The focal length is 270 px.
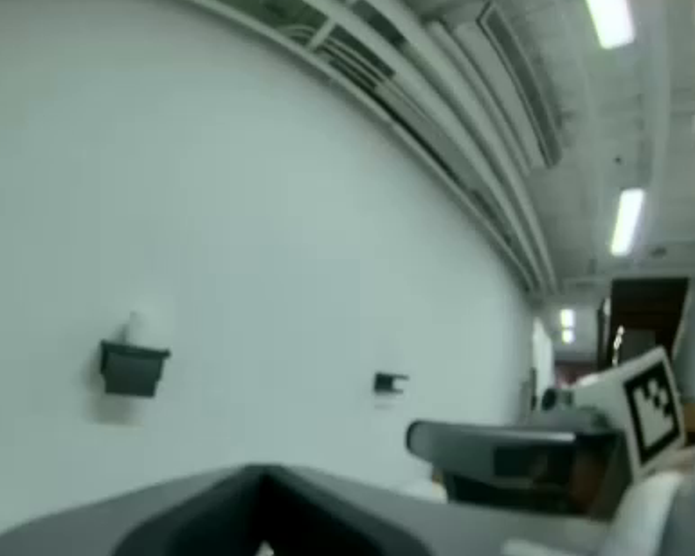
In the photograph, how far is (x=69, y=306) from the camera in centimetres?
44.5

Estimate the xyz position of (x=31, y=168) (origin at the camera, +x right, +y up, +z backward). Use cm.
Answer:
(-79.5, 36.2, -40.8)

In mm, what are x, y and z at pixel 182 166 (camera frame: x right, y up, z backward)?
(-487, 376, -737)

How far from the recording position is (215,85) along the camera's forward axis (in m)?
0.870

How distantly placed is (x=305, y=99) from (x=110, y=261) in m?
1.097

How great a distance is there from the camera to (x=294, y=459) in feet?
2.810

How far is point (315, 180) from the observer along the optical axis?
1130mm

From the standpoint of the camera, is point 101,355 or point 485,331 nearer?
point 101,355

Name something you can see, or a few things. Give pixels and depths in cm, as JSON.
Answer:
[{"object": "holder", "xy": [135, 366], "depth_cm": 47.7}]

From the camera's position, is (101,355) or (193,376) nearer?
(101,355)

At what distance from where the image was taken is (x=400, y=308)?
141.9 centimetres

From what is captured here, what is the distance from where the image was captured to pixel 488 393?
7.781 feet

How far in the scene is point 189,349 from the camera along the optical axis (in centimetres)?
66.1

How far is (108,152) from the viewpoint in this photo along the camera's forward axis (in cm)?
57.7

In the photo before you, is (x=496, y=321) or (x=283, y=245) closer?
(x=283, y=245)

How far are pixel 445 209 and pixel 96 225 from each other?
2.018 m

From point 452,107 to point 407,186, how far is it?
53.3 centimetres

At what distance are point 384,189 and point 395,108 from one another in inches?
21.73
